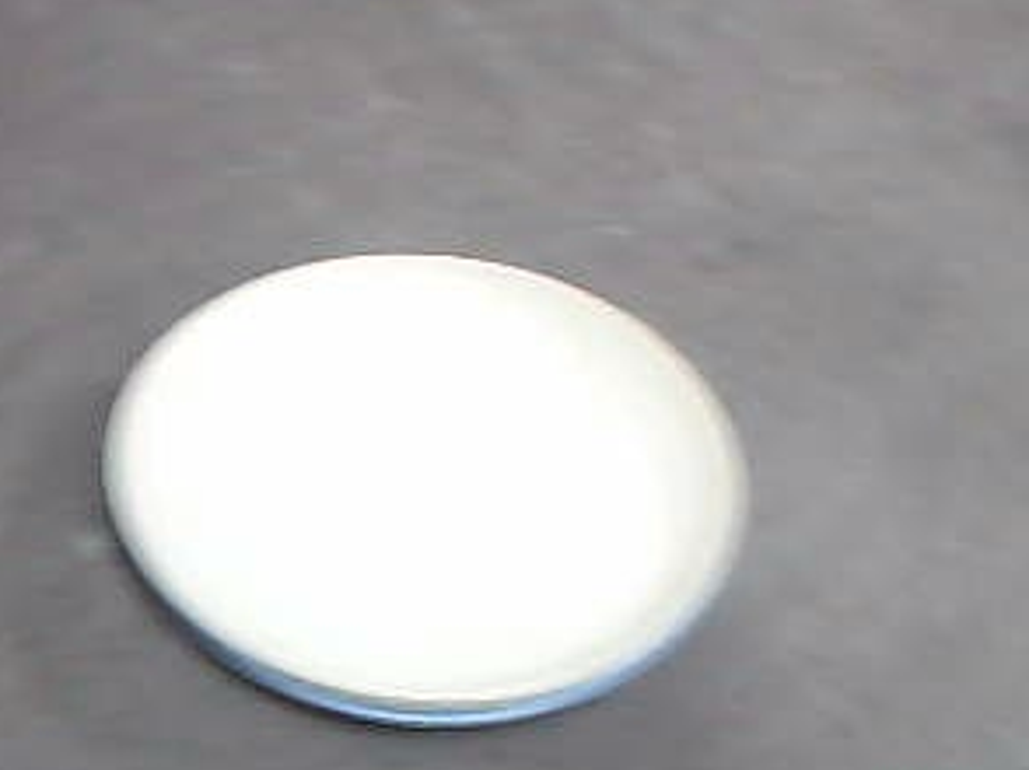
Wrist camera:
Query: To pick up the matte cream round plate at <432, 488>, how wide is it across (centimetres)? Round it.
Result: 21 cm
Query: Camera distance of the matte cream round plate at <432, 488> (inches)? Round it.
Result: 22 in
